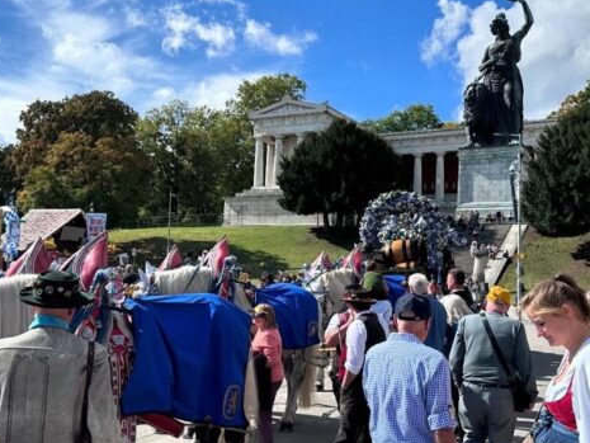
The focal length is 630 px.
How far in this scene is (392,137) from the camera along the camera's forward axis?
6538cm

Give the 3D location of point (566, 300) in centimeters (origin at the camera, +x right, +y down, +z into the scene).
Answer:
(121, 35, 286)

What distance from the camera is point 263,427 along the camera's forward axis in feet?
21.4

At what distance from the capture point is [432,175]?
6752cm

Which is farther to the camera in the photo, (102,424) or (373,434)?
(373,434)

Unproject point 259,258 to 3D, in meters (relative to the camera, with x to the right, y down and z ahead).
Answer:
(-2.42, 2.50, 42.72)

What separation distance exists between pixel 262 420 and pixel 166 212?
6582 cm

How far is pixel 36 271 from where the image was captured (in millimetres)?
5167

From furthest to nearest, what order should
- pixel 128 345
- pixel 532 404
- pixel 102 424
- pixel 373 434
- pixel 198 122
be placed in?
pixel 198 122, pixel 532 404, pixel 128 345, pixel 373 434, pixel 102 424

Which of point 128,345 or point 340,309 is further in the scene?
point 340,309

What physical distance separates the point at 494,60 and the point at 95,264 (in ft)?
108

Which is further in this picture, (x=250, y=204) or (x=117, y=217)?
(x=250, y=204)

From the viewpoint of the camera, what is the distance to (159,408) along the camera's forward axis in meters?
4.73

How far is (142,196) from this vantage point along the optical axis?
2045 inches

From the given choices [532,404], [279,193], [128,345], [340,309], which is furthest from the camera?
[279,193]

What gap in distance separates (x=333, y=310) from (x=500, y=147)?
2600 centimetres

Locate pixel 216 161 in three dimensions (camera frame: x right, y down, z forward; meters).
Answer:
(-9.05, -6.82, 72.44)

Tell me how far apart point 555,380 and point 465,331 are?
293cm

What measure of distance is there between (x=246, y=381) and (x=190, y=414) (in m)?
0.79

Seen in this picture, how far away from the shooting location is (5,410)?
9.43 feet

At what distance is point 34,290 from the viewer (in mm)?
3113

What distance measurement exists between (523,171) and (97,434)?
44214 millimetres

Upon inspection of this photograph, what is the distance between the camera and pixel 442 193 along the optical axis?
62320 millimetres
